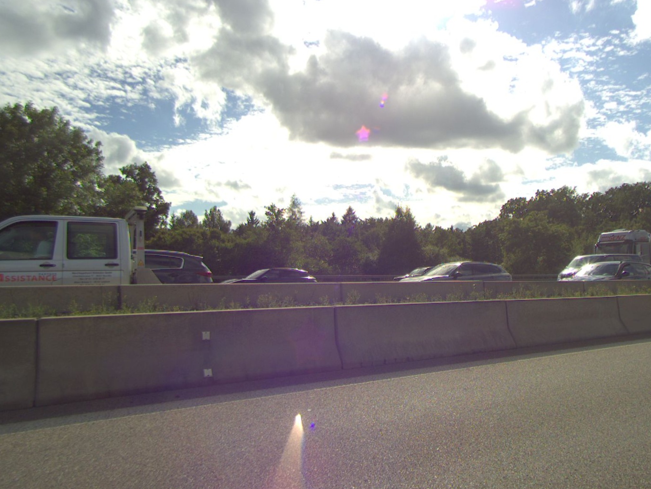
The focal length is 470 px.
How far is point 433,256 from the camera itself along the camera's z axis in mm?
45195

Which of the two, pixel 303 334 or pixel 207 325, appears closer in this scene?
pixel 207 325

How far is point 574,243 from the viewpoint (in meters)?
53.5

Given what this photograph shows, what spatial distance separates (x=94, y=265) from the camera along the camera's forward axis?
7.43 metres

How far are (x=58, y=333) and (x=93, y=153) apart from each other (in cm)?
3462

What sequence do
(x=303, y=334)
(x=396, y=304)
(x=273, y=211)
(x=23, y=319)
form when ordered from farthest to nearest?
(x=273, y=211) > (x=396, y=304) > (x=303, y=334) > (x=23, y=319)

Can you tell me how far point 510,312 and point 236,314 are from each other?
16.6 feet

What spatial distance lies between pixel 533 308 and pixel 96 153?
34261mm

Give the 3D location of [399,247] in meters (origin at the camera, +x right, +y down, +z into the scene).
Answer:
(6.97, 0.29, 43.50)

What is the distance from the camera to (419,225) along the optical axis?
4514cm

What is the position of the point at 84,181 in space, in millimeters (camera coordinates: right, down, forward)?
(-16865, -4229, 33619)

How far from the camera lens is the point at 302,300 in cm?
740

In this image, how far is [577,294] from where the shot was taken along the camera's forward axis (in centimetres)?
930

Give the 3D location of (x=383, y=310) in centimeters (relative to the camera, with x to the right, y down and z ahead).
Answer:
(88, 95, 694)

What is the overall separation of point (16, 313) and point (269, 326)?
288 centimetres

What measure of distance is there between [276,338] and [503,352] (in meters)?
3.70

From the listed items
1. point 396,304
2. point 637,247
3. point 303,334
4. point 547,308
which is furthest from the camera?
point 637,247

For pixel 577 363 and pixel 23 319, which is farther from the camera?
pixel 577 363

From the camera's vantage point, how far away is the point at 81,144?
34231 mm

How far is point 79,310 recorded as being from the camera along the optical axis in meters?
5.41

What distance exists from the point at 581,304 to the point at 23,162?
30661mm

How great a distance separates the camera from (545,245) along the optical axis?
52.2 m

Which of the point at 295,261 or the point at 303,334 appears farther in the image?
the point at 295,261
